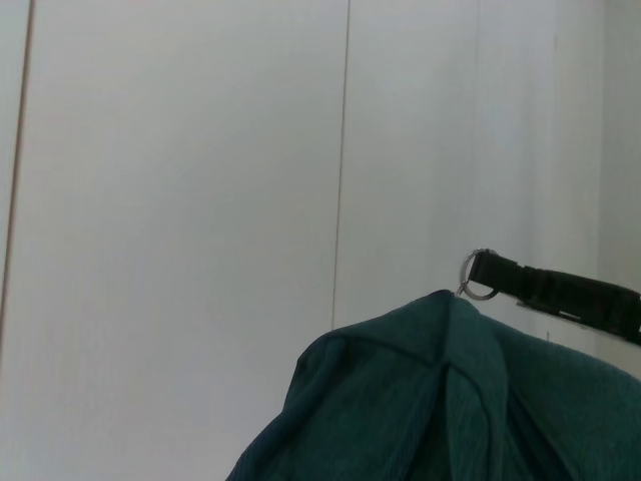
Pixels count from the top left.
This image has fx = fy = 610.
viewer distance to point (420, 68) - 833 millimetres.
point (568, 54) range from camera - 1290 millimetres.
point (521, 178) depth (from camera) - 1099 millimetres.
